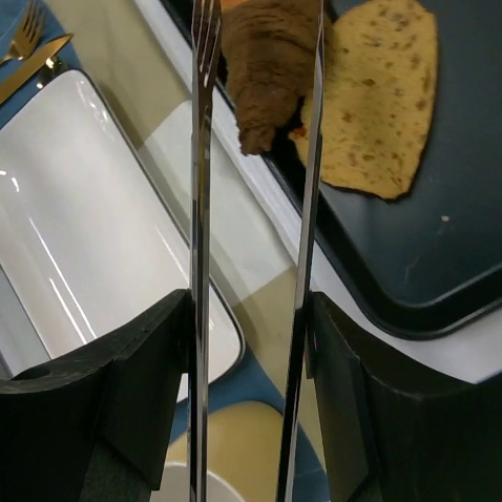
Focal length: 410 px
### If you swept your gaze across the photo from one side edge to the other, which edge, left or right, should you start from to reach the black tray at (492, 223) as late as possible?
Left.

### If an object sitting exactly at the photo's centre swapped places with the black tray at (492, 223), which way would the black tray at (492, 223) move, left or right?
Left.

